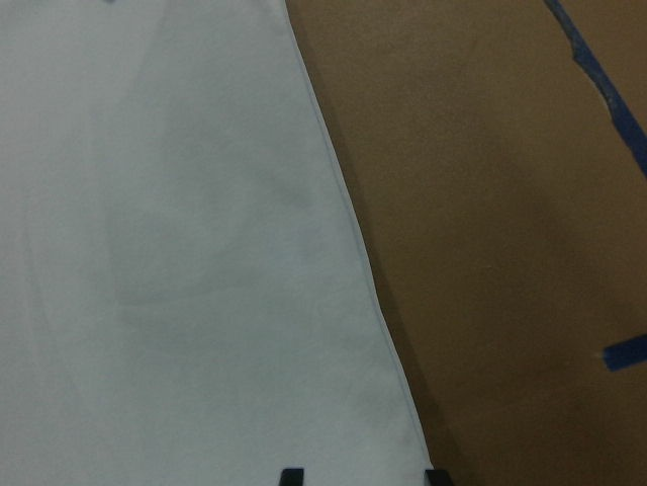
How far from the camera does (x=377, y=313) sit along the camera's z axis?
22.9 centimetres

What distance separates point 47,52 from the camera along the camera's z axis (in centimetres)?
33.3

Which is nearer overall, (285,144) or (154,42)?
(285,144)

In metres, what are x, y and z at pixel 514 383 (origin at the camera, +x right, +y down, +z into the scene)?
(0.084, 0.063, 0.208)

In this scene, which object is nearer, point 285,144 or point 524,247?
point 524,247

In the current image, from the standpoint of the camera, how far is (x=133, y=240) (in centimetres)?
27.3

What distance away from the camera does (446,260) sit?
22.9 cm

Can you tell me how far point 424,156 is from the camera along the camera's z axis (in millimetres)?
247

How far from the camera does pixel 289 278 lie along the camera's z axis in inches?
9.61

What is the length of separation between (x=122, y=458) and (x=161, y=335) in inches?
2.49

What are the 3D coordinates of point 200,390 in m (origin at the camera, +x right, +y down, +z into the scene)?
(-0.063, 0.076, 0.239)

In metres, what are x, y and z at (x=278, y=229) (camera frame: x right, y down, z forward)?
(-0.025, -0.007, 0.253)

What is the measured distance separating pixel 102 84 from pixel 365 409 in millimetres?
265

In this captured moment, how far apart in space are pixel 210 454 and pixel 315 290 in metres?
0.095

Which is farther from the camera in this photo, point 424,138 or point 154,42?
point 154,42

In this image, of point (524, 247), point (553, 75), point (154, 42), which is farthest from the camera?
point (154, 42)

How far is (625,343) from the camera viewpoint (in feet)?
0.663

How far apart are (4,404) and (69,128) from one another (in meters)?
0.173

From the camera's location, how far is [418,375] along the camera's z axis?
8.57 inches

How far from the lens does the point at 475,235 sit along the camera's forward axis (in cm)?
23.0

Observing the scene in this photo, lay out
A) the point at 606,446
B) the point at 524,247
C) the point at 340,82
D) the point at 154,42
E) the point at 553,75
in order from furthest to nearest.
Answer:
1. the point at 154,42
2. the point at 340,82
3. the point at 553,75
4. the point at 524,247
5. the point at 606,446

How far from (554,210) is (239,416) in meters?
0.183

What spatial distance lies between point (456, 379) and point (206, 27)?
10.28 inches
